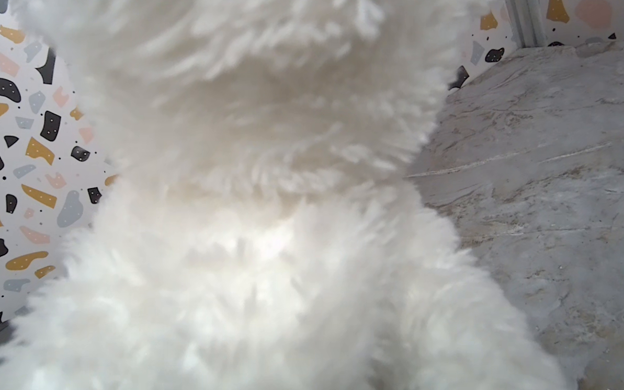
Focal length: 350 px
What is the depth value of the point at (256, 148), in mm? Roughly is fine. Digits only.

72

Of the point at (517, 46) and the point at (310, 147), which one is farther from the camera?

point at (517, 46)

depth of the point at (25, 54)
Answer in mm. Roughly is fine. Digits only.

485

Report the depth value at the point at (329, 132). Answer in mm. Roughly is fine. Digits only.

76

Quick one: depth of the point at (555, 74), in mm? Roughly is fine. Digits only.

611

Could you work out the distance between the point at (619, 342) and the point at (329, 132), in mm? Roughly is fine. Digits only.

309

